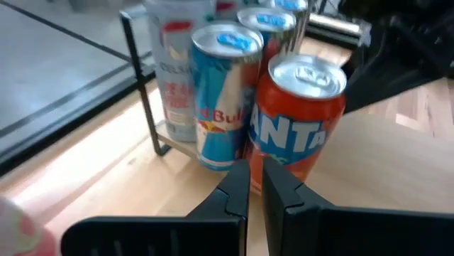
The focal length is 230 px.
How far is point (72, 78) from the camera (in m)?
1.891
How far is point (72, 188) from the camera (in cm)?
27.2
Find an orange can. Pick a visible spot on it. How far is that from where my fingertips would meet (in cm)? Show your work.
Where the fingertips would meet: at (249, 170), depth ≈ 11.0 cm
Orange can: at (300, 100), depth ≈ 15.1 cm
Forward = object depth - fingertip depth = 15.1 - 11.0 = 4.1 cm
Right of the fingertips ≈ 3.7 cm
Down from the fingertips ≈ -3.8 cm
Total distance = √(forward² + right² + down²) = √(4.1² + 3.7² + (-3.8)²) = 6.7 cm
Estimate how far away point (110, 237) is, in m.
0.036
